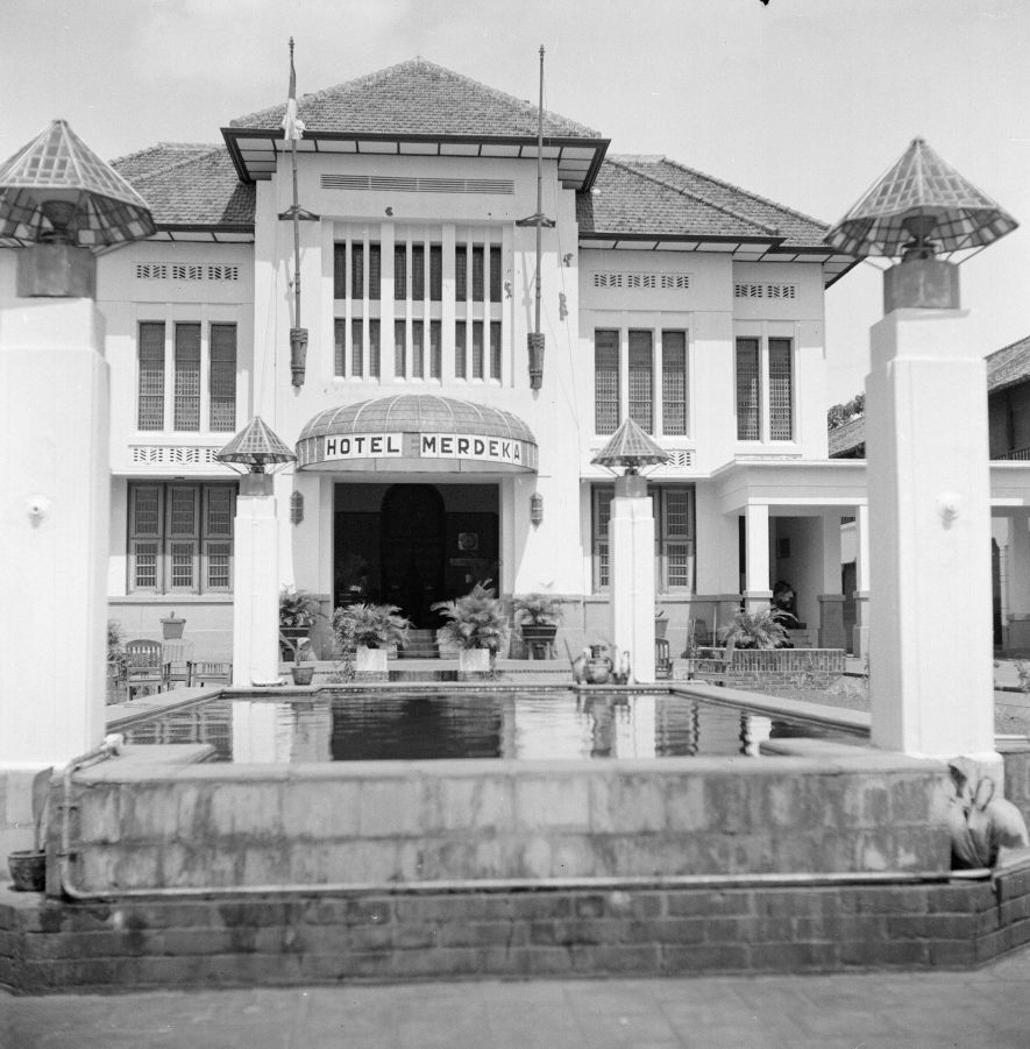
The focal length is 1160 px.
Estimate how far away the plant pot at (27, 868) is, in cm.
691.8
